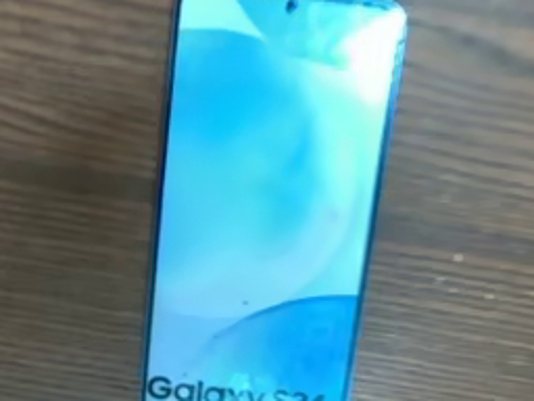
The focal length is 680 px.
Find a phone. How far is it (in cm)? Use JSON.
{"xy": [282, 53], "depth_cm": 22.2}
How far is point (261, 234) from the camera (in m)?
0.234
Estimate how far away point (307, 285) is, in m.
0.238
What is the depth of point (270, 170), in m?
0.230
